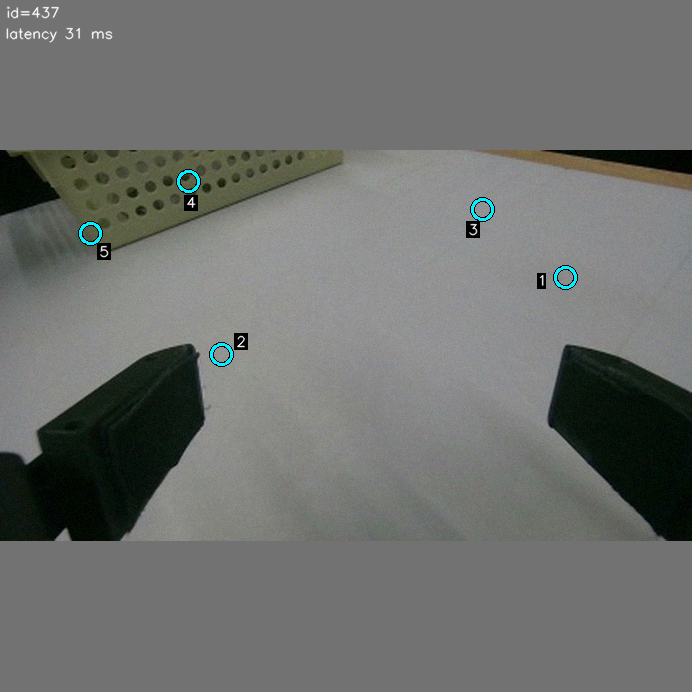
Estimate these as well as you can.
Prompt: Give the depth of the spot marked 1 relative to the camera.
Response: About 21.8 centimetres.

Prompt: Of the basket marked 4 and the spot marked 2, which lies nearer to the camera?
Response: The spot marked 2.

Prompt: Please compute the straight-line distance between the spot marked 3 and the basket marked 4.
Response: About 25.1 centimetres.

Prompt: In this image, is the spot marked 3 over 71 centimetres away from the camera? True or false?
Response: False.

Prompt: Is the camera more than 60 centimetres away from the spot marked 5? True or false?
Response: False.

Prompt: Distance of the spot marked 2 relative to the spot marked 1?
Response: About 21.1 centimetres.

